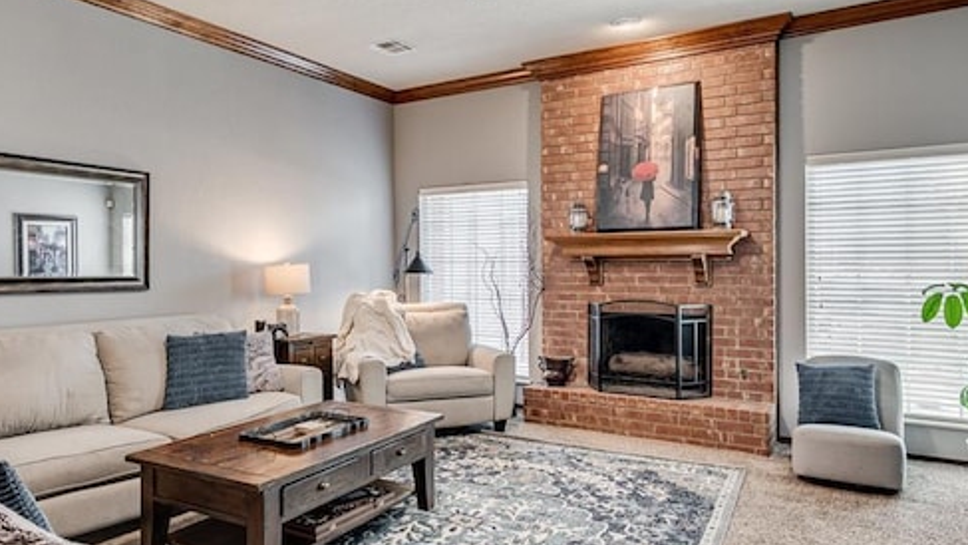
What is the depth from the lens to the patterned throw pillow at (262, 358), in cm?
411.3
